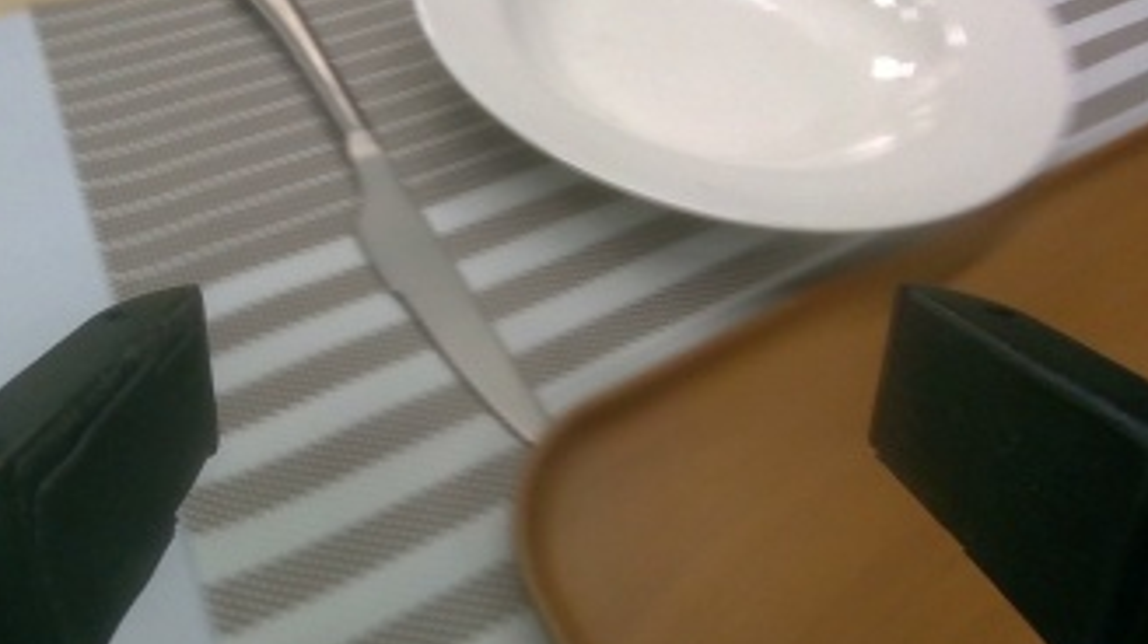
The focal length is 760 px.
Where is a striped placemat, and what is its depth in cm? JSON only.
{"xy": [348, 509], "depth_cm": 17.5}
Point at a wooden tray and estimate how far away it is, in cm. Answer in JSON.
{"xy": [740, 561], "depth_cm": 17.0}
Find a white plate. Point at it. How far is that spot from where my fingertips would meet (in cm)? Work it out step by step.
Where the fingertips would meet: at (534, 320), depth ≈ 11.4 cm
White plate: at (712, 15), depth ≈ 28.8 cm
Forward = object depth − fingertip depth = 28.8 − 11.4 = 17.4 cm
Right of the fingertips ≈ 8.2 cm
Down from the fingertips ≈ -10.4 cm
Total distance = √(forward² + right² + down²) = √(17.4² + 8.2² + (-10.4)²) = 21.9 cm
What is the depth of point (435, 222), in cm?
22.8
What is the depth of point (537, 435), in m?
0.188
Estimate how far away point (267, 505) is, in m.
0.174
